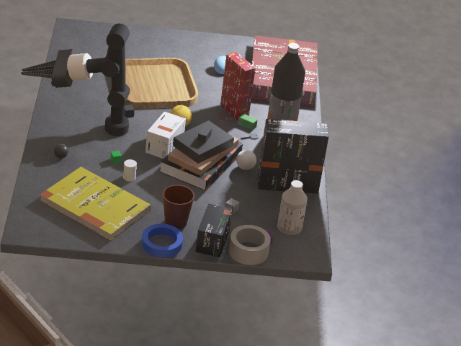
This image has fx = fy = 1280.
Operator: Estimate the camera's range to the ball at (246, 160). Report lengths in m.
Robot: 3.56 meters.
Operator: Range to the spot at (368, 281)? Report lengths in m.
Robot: 4.23 meters.
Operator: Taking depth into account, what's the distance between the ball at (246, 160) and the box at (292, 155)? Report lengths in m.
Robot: 0.16 meters.
